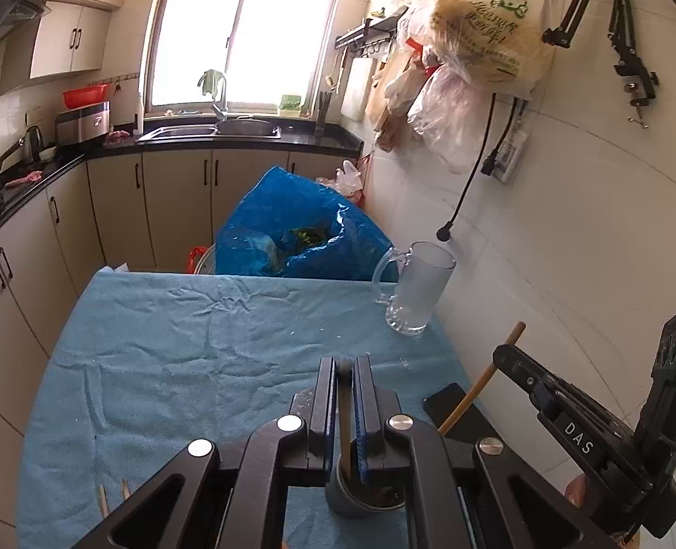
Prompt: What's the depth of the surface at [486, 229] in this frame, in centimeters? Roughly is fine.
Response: approximately 57 cm

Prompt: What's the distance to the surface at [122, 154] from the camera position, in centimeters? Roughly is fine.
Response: approximately 105 cm

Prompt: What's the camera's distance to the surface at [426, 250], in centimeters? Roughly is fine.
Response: approximately 47 cm

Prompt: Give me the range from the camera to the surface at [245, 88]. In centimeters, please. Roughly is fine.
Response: approximately 154 cm

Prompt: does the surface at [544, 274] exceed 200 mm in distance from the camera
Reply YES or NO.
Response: YES

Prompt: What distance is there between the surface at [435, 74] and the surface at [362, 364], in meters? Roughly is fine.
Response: approximately 0.65 m

